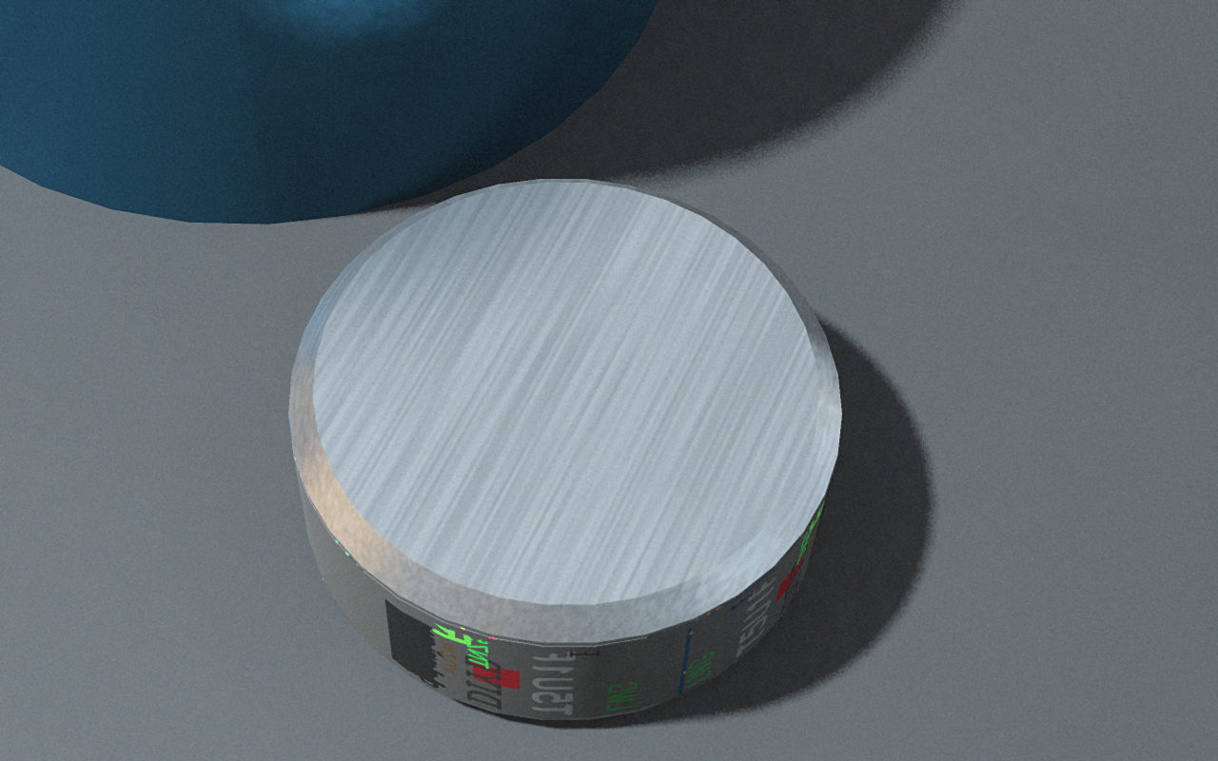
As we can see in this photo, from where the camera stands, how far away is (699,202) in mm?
367

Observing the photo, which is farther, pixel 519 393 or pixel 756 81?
pixel 756 81

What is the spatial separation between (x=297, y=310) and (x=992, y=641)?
132 mm

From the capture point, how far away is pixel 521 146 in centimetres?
37.1

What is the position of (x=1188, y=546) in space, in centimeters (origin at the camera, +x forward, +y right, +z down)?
(33.0, 9.6, 2.8)

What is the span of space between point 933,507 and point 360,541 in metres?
0.101

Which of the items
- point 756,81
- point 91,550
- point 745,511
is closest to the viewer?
point 745,511

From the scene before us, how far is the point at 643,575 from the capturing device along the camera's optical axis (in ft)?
0.932

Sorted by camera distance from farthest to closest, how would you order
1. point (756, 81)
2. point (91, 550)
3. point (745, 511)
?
point (756, 81) > point (91, 550) > point (745, 511)

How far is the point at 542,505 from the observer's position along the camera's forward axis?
290 mm

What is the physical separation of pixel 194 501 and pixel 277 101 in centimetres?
6.8

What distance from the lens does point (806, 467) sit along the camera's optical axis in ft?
0.969

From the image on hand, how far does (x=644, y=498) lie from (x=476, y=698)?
4.2 cm

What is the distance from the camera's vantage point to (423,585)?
0.931 ft

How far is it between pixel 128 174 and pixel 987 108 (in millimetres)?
162

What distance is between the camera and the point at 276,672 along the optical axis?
312 millimetres

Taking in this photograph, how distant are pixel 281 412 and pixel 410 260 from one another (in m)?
0.043

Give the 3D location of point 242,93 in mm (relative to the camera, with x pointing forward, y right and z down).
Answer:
(329, -61, -48)

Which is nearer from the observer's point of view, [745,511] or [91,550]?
[745,511]

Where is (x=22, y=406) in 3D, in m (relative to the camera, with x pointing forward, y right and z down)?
(0.337, -0.100, 0.004)

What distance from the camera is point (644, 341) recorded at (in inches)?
12.06

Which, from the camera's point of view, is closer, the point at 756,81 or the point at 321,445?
the point at 321,445

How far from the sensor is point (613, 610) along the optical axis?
0.282m
